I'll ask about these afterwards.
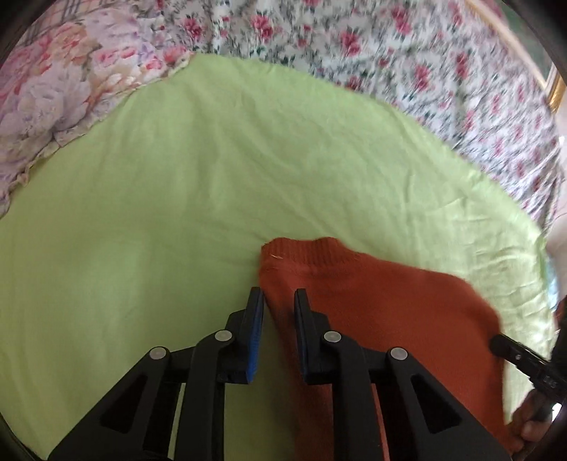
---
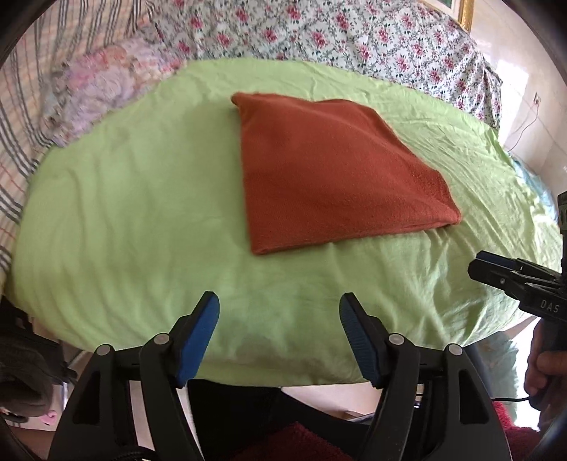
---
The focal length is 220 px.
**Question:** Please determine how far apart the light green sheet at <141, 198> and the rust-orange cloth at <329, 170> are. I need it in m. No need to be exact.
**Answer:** roughly 0.19 m

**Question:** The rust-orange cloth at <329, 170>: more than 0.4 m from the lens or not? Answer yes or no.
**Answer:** no

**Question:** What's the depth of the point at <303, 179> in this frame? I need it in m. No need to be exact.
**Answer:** roughly 0.19 m

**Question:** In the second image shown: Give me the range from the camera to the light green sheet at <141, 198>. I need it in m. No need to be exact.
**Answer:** roughly 0.19 m

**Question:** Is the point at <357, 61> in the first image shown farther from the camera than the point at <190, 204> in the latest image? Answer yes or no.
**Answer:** yes

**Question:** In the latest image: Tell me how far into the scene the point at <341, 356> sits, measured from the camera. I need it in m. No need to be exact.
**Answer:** roughly 0.14 m

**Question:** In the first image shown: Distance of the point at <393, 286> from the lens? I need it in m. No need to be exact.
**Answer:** roughly 0.13 m

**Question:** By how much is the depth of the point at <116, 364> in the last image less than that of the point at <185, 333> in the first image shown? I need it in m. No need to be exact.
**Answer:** 0.07 m

